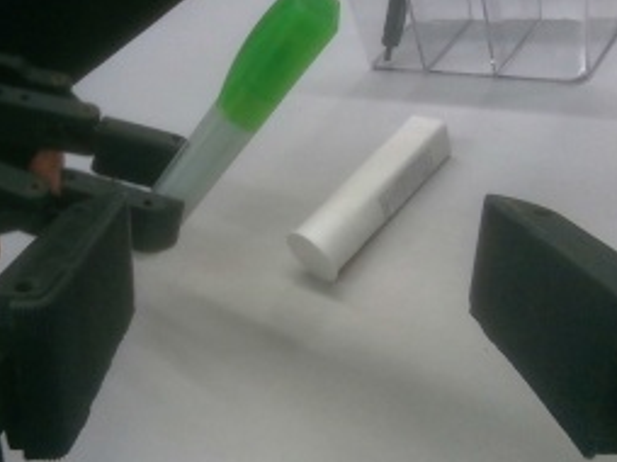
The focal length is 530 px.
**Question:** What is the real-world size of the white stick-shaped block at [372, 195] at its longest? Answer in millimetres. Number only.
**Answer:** 92

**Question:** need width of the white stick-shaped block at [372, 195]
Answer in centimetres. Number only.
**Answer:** 2.4

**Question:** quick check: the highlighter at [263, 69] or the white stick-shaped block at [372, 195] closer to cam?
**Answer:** highlighter

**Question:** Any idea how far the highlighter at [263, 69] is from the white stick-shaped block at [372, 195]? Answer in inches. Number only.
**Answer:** 3.9

